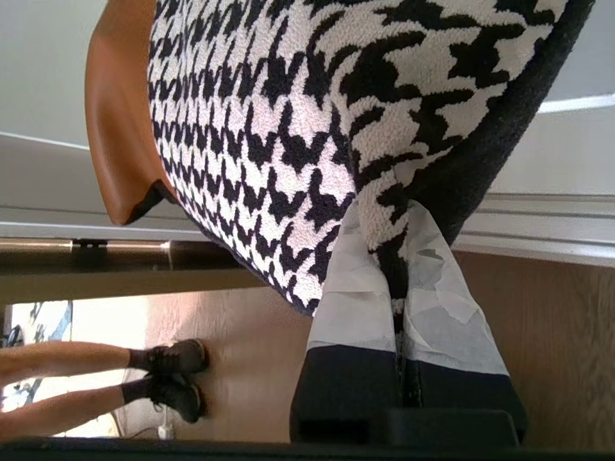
Input: I'm trying to figure out if the spot at pixel x=535, y=423 or the spot at pixel x=73, y=137 is closer to the camera. Which?
A) the spot at pixel x=535, y=423 B) the spot at pixel x=73, y=137
Output: B) the spot at pixel x=73, y=137
Input: Tell me how far it is between the spot at pixel x=52, y=46 and the spot at pixel x=564, y=257.
A) 1306 millimeters B) 757 millimeters
Output: B) 757 millimeters
Input: What depth does the camera see the spot at pixel x=52, y=46 at?
A) 541 millimeters B) 808 millimeters C) 1206 millimeters
Output: A) 541 millimeters
Input: Could you figure out which of the spot at pixel x=298, y=352 and the spot at pixel x=564, y=257 is farther away?
A) the spot at pixel x=564, y=257 B) the spot at pixel x=298, y=352
Output: B) the spot at pixel x=298, y=352
Input: Checking: how far is the spot at pixel x=76, y=161 from the spot at pixel x=73, y=137?
A) 35 millimeters B) 364 millimeters C) 76 millimeters D) 166 millimeters
Output: A) 35 millimeters
